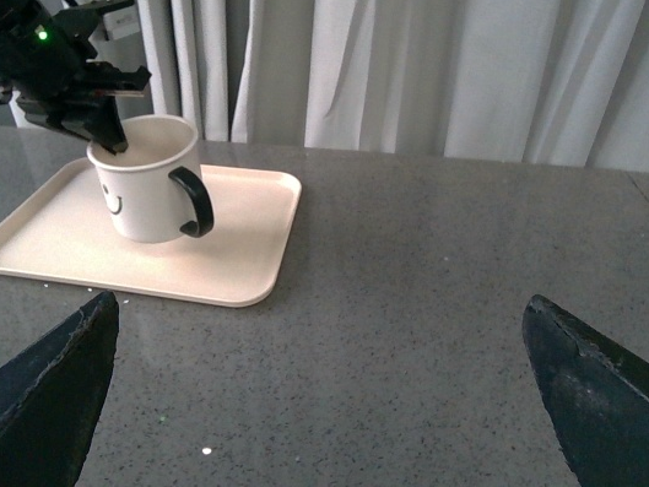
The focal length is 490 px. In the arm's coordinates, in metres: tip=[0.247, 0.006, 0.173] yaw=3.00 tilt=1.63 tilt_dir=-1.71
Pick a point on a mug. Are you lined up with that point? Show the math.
Mug: pixel (153, 191)
Where the gripper would land if lowered straight down: below the image
Gap right in the image: about -0.118 m
Gap up in the image: about 0.283 m
Image right, in the arm's axes = (cos(yaw), sin(yaw)) = (cos(3.00), sin(3.00)) = (-0.990, 0.141)
Image up, in the arm's axes = (-sin(yaw), cos(yaw)) = (-0.141, -0.990)
Move = gap right * image right + gap up * image up = -0.118 * (-0.990, 0.141) + 0.283 * (-0.141, -0.990) = (0.077, -0.297) m
Goal = tip + move = (0.247, 0.006) + (0.077, -0.297) = (0.324, -0.291) m
Distance to move = sqrt(0.077^2 + (-0.297)^2) = 0.307 m
Lined up (within 0.02 m)? 0.307 >= 0.02, so no
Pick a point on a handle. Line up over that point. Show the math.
Handle: pixel (180, 174)
Where the gripper would land if lowered straight down: below the image
Gap right in the image: about -0.095 m
Gap up in the image: about 0.288 m
Image right, in the arm's axes = (cos(yaw), sin(yaw)) = (cos(3.00), sin(3.00)) = (-0.990, 0.141)
Image up, in the arm's axes = (-sin(yaw), cos(yaw)) = (-0.141, -0.990)
Move = gap right * image right + gap up * image up = -0.095 * (-0.990, 0.141) + 0.288 * (-0.141, -0.990) = (0.053, -0.299) m
Goal = tip + move = (0.247, 0.006) + (0.053, -0.299) = (0.300, -0.293) m
Distance to move = sqrt(0.053^2 + (-0.299)^2) = 0.304 m
Lined up before the move (within 0.02 m)? 0.304 >= 0.02, so no
